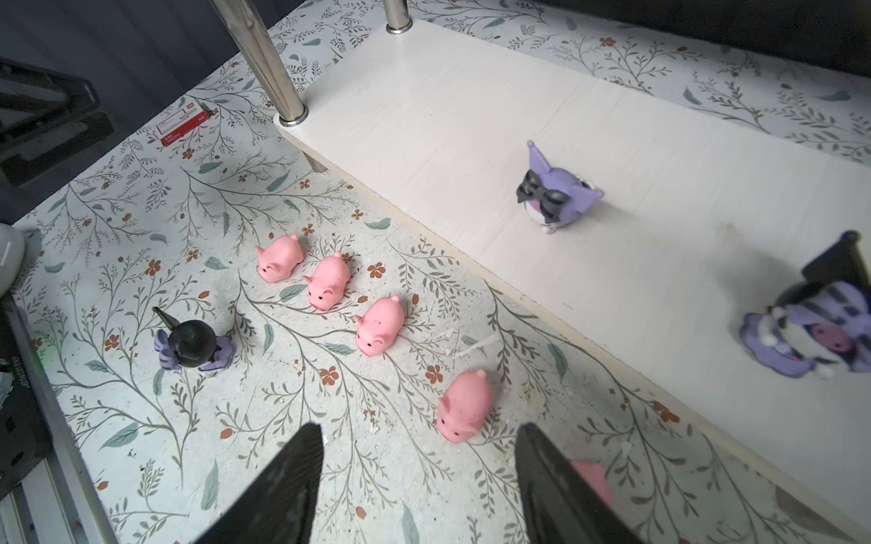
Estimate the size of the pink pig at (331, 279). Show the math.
True size ≈ 4.1 cm
Edges: (309, 298), (347, 266)
Apparent size = √((347 − 309)² + (298 − 266)²) = 50 px
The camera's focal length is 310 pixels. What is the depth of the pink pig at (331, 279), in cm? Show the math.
Distance = focal length × true size / apparent size = 310 × 4.1 / 50 = 25.4 cm
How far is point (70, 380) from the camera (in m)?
0.292
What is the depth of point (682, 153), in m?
0.218
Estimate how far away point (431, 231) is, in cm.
22.5
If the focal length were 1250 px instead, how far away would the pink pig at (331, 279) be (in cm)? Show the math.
Distance = focal length × true size / apparent size = 1250 × 4.1 / 50 = 102.5 cm
